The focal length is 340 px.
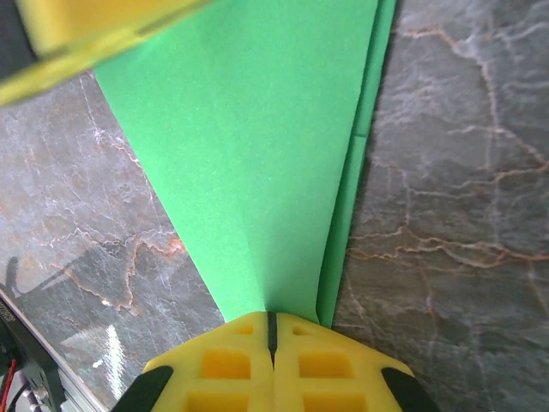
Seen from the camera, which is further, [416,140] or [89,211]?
[89,211]

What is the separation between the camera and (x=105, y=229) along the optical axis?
14.2cm

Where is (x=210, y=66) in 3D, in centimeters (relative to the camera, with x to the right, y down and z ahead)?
(-1.6, -3.2, 7.7)

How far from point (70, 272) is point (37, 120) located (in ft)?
0.279

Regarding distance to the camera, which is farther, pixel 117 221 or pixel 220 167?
pixel 117 221

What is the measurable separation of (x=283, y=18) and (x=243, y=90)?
0.017 m

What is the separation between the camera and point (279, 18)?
0.206ft

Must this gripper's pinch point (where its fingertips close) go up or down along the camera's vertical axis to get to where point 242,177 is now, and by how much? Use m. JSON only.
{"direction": "up", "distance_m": 0.042}

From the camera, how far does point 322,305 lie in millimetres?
80

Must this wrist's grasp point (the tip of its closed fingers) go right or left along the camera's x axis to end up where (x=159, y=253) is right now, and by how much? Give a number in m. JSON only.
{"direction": "left", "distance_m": 0.043}

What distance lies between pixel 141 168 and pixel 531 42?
103 mm

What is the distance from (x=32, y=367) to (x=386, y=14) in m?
0.392

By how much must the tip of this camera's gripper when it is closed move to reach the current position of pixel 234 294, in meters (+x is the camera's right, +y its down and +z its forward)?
(-0.013, -0.008, 0.006)

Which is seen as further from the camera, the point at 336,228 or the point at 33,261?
the point at 33,261

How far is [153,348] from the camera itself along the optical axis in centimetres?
15.0

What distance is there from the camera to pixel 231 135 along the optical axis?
8.0cm

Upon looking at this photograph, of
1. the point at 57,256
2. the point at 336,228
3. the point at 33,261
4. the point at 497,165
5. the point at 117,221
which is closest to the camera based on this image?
the point at 497,165

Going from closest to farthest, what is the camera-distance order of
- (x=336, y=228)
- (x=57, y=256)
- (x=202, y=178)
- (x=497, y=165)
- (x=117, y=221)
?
(x=497, y=165) < (x=336, y=228) < (x=202, y=178) < (x=117, y=221) < (x=57, y=256)

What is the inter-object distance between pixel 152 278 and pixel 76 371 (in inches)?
7.39

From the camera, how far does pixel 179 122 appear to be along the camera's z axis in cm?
9.0

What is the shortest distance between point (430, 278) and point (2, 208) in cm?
28.1

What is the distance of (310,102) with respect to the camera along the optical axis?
0.213 feet

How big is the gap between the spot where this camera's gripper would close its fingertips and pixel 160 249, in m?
0.053

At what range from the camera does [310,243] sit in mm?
76

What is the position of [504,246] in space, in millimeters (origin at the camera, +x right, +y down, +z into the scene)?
(37, 7, 54)

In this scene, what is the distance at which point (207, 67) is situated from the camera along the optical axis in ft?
0.257

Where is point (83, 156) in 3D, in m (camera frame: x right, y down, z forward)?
(-0.078, -0.019, 0.133)
